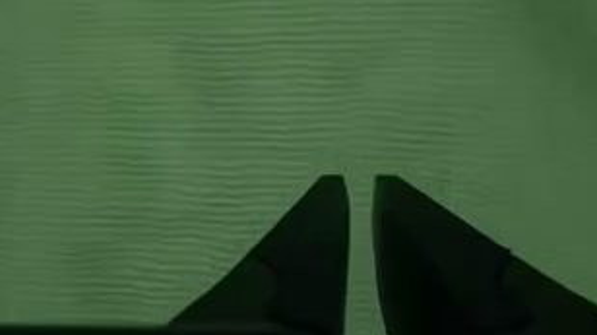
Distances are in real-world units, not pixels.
<question>Please estimate how far the point at [345, 217] lies from the point at [76, 196]. Answer in a sentence.</question>
<answer>The straight-line distance between the point at [345, 217] and the point at [76, 196] is 8.7 cm.</answer>
<question>I'd like the distance from the camera to the point at [345, 217]. Answer in a sentence.</question>
<answer>In camera coordinates, the point at [345, 217] has a depth of 8.9 cm.</answer>
<question>Give an estimate of the distance between the point at [501, 165] and the point at [553, 78]. Answer in a sentence.</question>
<answer>The segment joining the point at [501, 165] and the point at [553, 78] has a length of 2.1 cm.</answer>
<question>Distance between the point at [588, 213] and the point at [377, 316] please
Answer in a sentence.</question>
<answer>Going straight from the point at [588, 213] to the point at [377, 316] covers 4.8 cm.</answer>
<question>I'd like the distance from the camera to the point at [433, 314]. Answer in a sentence.</question>
<answer>The distance from the camera to the point at [433, 314] is 7.5 cm.</answer>
<question>Where along the depth axis is the point at [76, 196], counting from the camera? Answer in a sentence.</question>
<answer>Measured from the camera, the point at [76, 196] is 15.2 cm away.</answer>
<question>What's the z-distance of the point at [588, 213] from the camera? Answer in a sentence.</question>
<answer>Measured from the camera, the point at [588, 213] is 12.6 cm away.</answer>
